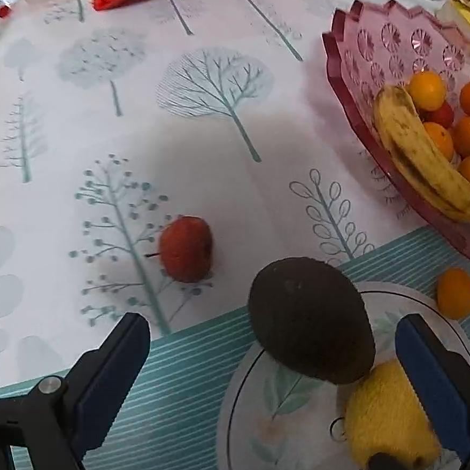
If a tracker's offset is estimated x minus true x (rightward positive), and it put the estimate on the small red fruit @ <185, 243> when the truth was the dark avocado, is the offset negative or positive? negative
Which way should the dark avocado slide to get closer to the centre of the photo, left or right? left
